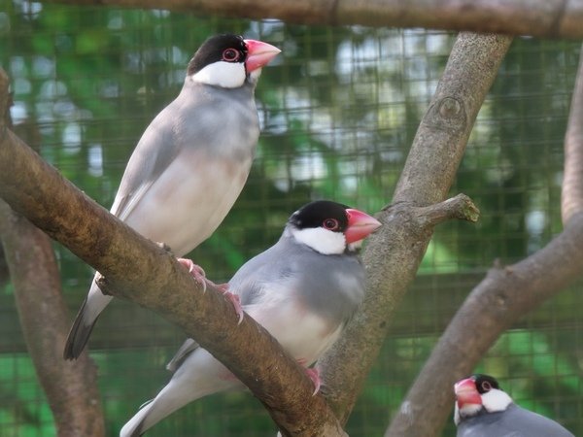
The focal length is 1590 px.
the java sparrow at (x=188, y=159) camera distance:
62.4 centimeters
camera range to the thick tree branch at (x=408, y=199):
68.9 centimeters
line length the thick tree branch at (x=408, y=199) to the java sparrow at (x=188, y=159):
11.3 centimeters
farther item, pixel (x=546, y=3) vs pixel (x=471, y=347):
pixel (x=471, y=347)
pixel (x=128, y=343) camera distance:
83.2 centimeters
